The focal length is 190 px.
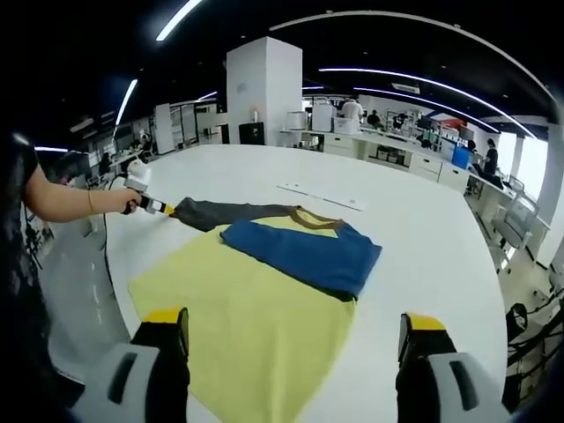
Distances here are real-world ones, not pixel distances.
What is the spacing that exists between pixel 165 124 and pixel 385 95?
23.391ft

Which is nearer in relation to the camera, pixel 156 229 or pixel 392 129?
pixel 156 229

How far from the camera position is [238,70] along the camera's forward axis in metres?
2.305

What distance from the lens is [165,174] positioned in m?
0.888

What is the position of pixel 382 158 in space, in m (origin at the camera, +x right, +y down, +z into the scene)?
(2.284, -1.671, 3.996)

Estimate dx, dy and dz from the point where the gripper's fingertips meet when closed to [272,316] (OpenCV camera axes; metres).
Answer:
(-0.035, 0.068, 0.101)

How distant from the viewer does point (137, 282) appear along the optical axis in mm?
267

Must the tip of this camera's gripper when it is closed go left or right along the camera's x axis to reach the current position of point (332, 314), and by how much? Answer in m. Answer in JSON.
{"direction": "right", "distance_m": 0.046}

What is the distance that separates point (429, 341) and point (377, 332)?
0.604 ft

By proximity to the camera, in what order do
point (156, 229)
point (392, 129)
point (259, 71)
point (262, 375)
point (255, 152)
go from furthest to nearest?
point (392, 129), point (259, 71), point (255, 152), point (156, 229), point (262, 375)

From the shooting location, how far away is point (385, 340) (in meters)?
0.195

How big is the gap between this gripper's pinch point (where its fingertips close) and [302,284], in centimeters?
16.3

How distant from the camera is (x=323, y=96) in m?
5.140

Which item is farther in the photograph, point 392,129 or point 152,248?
point 392,129

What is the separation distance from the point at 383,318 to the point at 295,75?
3743 mm

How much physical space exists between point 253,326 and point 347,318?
0.420ft

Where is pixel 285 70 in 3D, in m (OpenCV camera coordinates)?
(-0.083, -2.675, 2.393)

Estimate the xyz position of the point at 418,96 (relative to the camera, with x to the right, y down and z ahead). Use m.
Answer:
(3.947, -4.005, 3.681)

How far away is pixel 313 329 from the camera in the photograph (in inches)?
8.33

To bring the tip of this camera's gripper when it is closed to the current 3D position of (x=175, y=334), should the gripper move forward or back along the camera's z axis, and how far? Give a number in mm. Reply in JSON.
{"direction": "back", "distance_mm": 62}

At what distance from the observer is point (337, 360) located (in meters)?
0.181

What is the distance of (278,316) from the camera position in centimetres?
22.9

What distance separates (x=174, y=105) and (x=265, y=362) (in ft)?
22.538

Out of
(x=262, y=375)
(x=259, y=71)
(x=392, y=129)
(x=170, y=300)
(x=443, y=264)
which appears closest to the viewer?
(x=262, y=375)

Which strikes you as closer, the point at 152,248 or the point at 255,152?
the point at 152,248

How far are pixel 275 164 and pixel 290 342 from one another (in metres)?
0.779

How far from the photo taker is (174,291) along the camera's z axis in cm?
26.2
